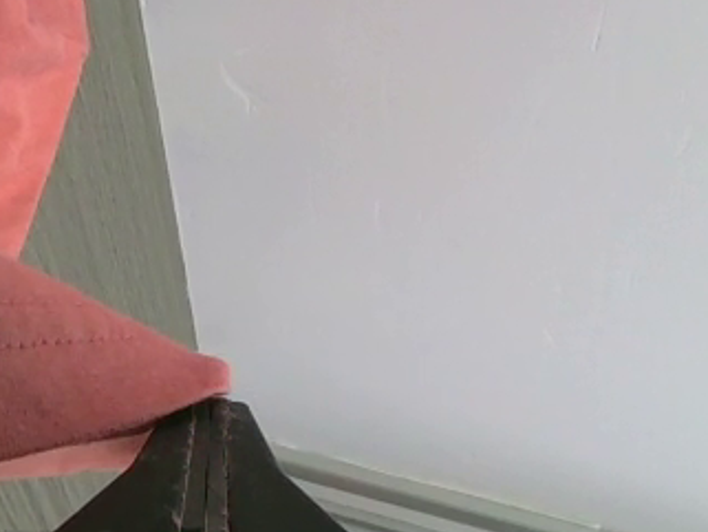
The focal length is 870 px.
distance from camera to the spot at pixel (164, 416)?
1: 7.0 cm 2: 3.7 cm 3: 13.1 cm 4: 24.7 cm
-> 3: 13.1 cm
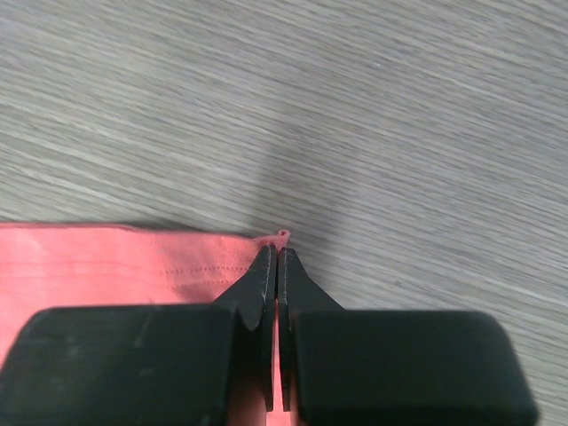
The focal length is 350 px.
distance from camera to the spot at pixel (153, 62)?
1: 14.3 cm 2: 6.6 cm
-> 1: 14.3 cm
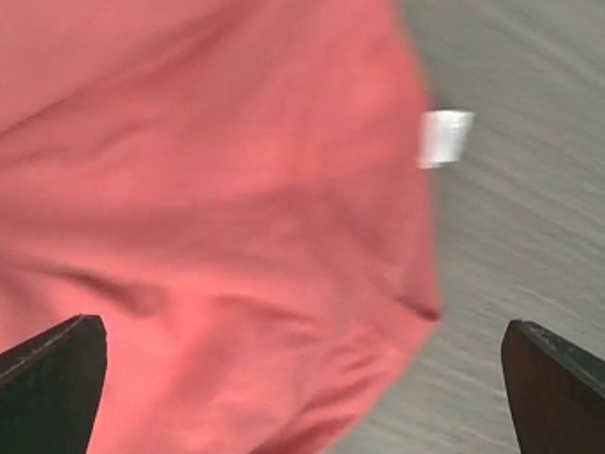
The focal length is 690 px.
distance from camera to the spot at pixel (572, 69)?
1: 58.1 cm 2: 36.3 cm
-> 2: 36.3 cm
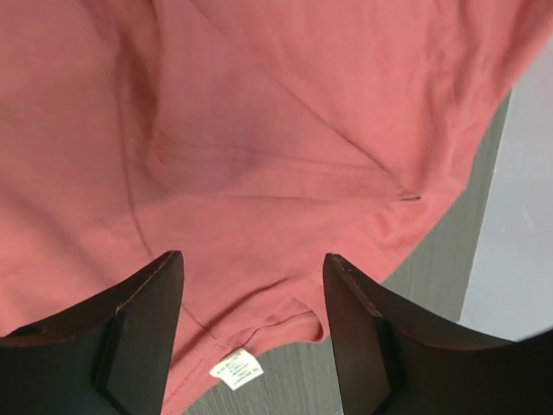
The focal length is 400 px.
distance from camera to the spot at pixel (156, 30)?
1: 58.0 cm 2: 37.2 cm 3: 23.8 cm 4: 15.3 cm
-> 4: 15.3 cm
